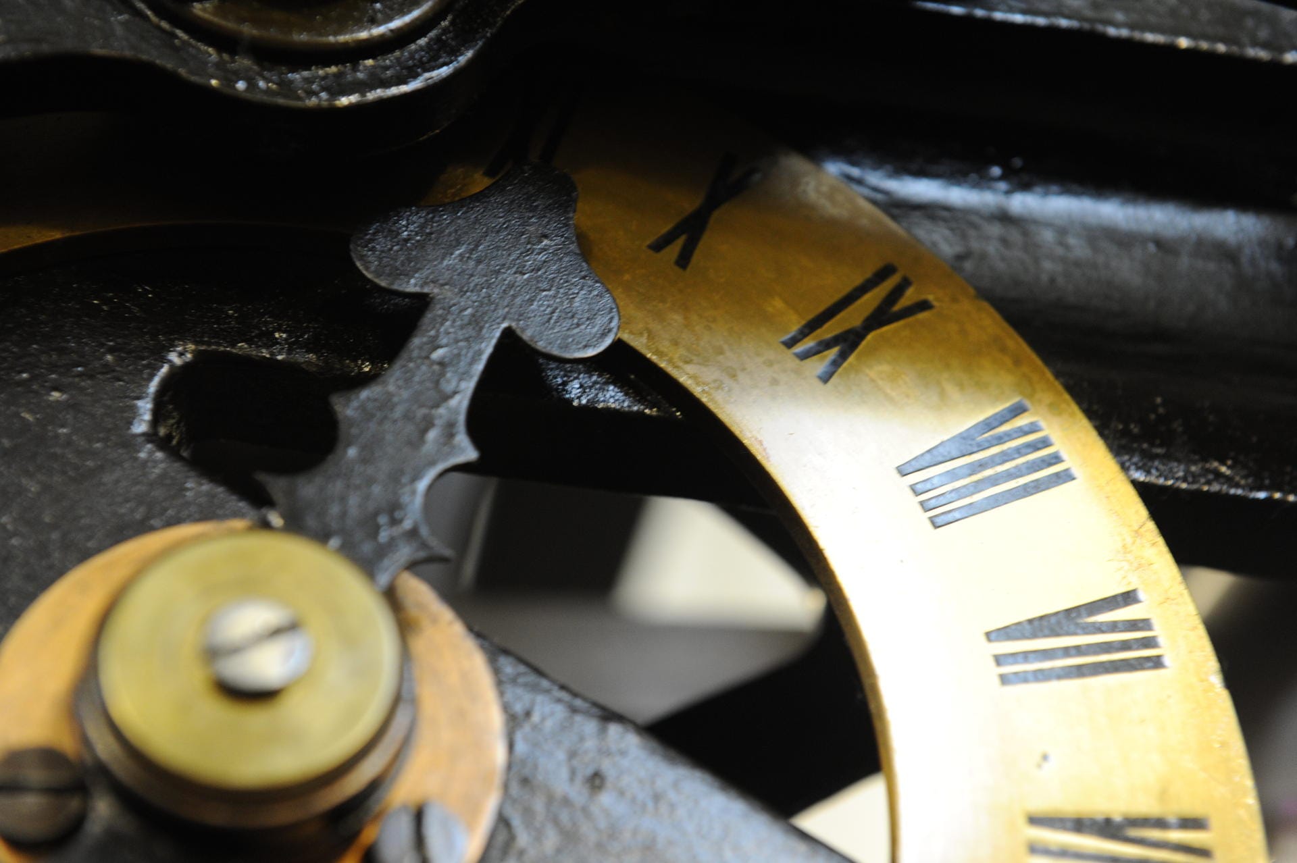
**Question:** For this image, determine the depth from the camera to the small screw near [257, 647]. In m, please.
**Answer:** about 0.189 m

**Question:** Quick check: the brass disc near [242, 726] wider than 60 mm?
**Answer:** no

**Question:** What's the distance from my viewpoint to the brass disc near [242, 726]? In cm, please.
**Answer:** about 18.7 cm

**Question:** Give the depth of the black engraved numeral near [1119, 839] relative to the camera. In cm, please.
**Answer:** about 21.9 cm

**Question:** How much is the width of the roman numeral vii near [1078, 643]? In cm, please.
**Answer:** about 0.9 cm

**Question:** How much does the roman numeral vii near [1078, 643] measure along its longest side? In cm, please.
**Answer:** about 2.1 cm

